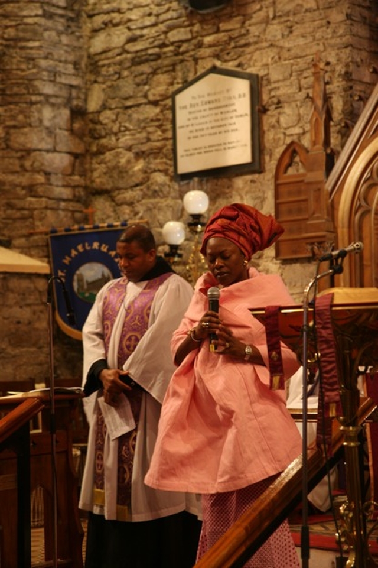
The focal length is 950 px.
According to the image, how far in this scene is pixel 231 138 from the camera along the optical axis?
892cm

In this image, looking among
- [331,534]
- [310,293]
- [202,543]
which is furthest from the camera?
[310,293]

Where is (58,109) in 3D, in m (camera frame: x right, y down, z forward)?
(-1.35, -1.82, 9.87)

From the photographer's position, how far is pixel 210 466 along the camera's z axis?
3268 mm

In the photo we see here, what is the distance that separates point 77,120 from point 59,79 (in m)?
0.46

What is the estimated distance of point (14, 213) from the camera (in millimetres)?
9609

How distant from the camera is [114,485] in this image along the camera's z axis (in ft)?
15.3

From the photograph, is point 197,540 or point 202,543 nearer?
point 202,543

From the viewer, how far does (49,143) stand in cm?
976

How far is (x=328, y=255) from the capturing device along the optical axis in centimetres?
297

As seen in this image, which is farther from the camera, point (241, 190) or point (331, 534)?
point (241, 190)

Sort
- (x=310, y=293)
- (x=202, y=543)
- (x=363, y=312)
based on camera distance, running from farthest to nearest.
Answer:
(x=310, y=293) → (x=202, y=543) → (x=363, y=312)

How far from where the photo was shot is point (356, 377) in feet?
9.90

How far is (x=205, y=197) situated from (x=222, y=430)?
525cm

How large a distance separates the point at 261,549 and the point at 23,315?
641 cm

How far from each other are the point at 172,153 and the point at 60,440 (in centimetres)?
516

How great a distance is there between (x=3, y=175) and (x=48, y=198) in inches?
19.7

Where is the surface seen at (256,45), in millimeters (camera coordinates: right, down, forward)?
(635, -2236, 8914)

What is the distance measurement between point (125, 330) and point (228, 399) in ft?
5.38

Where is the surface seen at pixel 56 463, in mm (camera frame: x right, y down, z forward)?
(-663, 898, 4746)

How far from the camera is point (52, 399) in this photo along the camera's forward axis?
4266 mm

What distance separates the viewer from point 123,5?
993cm

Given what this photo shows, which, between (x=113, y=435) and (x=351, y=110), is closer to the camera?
(x=113, y=435)
